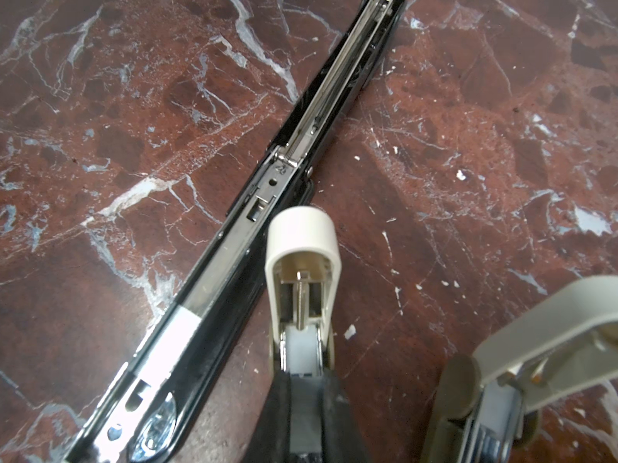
camera to the surface at [181, 98] distance pls
In cm, please. A rough figure will do. Answer in JSON. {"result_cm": 17}
What's the distance from my viewpoint to the surface at [175, 47], in cm? A rough figure will do. Answer in JSON. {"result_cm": 19}
In this picture, how far from the camera is the surface at [537, 222], in cm? A rough figure will do. Answer in JSON. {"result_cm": 16}
Depth estimate for the surface at [320, 21], please. In cm, please. A rough figure will do. Answer in JSON. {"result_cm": 20}
Q: distance between the surface at [537, 222] and the surface at [320, 21], in cm? A rough figure will do. Answer in JSON. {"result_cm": 20}
Compared to the surface at [179, 354], how much farther from the lens is the surface at [500, 247], in cm? A rough figure will do. Answer in JSON. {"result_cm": 5}
What's the depth of the surface at [28, 95] in this frame, in cm? A rough figure will do. Answer in JSON. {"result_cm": 17}
